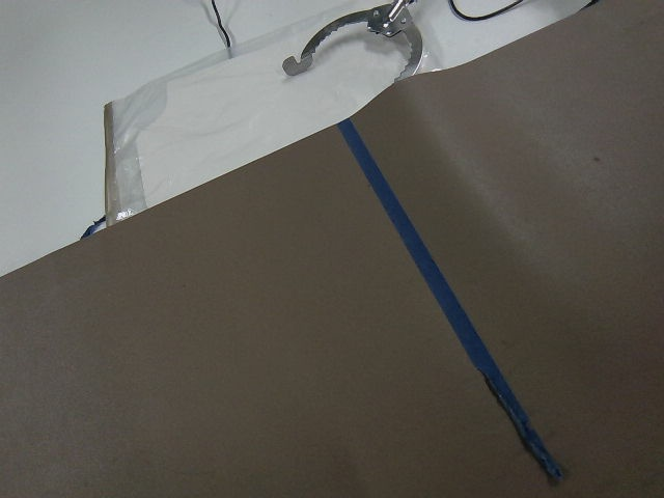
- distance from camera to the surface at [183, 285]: 31.4 centimeters
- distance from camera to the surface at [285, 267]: 30.3 centimeters
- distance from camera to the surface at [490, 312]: 25.9 centimeters
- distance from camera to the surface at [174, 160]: 50.6 centimeters
